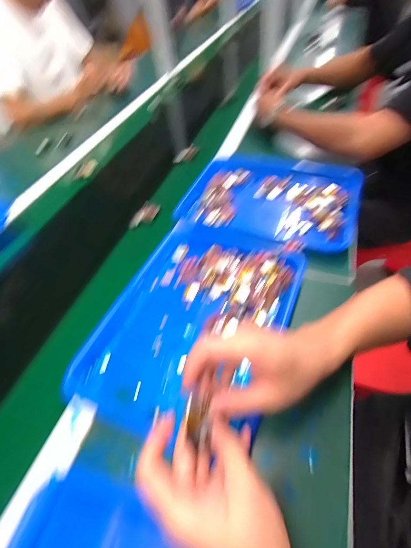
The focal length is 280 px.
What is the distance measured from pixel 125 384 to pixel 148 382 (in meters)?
0.03

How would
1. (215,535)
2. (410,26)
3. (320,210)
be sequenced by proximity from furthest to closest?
(410,26), (320,210), (215,535)

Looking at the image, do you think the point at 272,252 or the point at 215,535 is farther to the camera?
the point at 272,252

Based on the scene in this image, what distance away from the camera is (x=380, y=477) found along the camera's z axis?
0.35 meters

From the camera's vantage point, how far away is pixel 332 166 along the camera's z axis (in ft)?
1.95

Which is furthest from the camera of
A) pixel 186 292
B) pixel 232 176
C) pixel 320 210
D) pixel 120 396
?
pixel 232 176

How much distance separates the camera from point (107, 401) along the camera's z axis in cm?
34.2

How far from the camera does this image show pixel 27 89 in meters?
1.07

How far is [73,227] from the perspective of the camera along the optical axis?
0.99m

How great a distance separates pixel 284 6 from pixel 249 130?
1.11m

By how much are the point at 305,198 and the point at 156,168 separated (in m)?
1.03

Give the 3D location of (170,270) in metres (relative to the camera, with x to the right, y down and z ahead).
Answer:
(-0.060, -0.005, 0.487)

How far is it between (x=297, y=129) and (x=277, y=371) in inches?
24.83

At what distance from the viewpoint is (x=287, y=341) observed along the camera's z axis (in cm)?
26.5

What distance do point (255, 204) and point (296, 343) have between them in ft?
1.23

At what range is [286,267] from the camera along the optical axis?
1.480 ft

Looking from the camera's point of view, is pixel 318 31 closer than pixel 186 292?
No

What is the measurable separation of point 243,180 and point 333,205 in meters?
0.20

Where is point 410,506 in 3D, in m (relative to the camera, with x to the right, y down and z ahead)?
(0.246, 0.279, 0.319)

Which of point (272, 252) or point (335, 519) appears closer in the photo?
point (335, 519)

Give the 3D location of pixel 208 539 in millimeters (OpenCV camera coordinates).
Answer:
(2, 179, 180)

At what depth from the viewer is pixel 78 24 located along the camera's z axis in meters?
1.09

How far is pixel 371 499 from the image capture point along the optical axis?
0.33 metres
